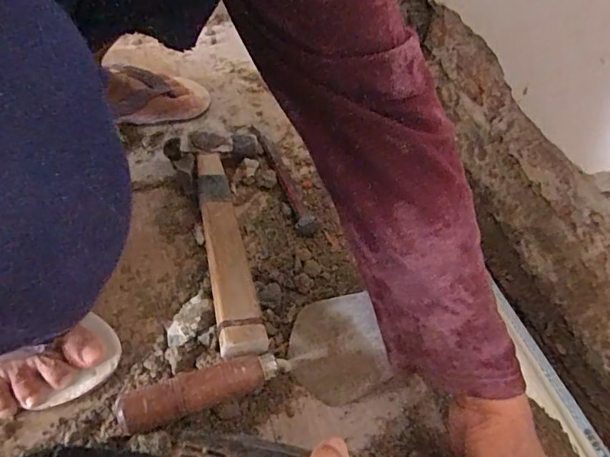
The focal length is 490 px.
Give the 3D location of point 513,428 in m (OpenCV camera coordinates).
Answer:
(0.149, 0.143, 0.348)

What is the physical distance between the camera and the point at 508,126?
1.885 ft

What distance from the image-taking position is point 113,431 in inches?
15.36

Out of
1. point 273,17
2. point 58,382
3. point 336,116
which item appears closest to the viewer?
point 273,17

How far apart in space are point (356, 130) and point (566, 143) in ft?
0.880

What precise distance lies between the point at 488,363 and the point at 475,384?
2.0cm

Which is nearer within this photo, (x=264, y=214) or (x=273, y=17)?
(x=273, y=17)

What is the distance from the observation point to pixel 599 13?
0.396m

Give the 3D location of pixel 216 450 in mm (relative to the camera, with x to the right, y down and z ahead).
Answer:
(-53, 134, 294)

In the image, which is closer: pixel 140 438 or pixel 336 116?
pixel 336 116

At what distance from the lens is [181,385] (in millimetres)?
379

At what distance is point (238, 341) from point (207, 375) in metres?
0.040

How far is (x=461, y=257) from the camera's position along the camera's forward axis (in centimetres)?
33.0

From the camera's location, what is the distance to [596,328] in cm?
50.6

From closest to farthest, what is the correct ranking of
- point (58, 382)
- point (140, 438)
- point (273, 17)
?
point (273, 17) < point (140, 438) < point (58, 382)

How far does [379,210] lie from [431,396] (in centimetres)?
21.9

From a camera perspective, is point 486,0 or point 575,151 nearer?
point 575,151

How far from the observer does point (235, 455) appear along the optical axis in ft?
0.960

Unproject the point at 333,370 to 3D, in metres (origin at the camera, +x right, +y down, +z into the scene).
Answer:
(0.026, 0.130, 0.444)

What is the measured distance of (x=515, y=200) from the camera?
589mm

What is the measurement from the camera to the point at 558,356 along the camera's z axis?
559 mm

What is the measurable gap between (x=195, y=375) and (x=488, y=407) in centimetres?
22.1

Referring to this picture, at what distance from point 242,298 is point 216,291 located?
0.028 m
